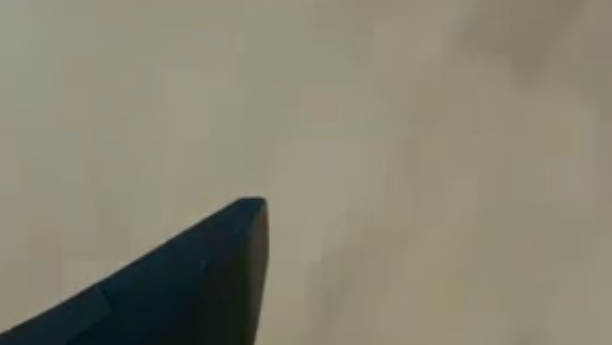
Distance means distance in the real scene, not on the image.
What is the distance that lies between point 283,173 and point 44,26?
4.69 inches

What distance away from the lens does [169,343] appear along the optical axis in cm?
7.5

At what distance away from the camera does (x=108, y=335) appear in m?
0.069

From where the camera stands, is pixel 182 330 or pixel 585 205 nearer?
pixel 182 330

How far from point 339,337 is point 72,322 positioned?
225 mm

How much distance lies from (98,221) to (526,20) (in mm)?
213

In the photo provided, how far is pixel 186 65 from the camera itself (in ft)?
1.002

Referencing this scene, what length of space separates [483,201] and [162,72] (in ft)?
0.492

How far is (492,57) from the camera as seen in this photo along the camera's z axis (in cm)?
31.9

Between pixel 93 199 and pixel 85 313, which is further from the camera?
pixel 93 199

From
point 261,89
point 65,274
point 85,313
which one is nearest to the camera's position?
point 85,313

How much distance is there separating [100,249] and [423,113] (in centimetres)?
14.6

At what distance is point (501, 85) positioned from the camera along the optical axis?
0.317 meters

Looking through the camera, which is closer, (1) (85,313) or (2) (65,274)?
(1) (85,313)

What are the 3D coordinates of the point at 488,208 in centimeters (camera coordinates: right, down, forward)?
(8.0, 1.5, 30.4)

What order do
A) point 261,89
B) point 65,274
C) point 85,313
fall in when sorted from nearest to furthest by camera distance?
point 85,313 → point 65,274 → point 261,89

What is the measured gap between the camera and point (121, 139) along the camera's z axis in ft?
0.973

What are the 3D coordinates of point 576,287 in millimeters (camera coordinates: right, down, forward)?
(118, 50, 299)

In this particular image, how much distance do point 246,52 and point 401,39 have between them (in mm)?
71

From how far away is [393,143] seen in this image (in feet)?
1.004

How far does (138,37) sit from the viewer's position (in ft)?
1.004

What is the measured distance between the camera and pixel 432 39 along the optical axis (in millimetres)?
318

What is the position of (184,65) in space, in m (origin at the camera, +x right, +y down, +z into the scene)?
(-0.052, -0.047, 0.305)
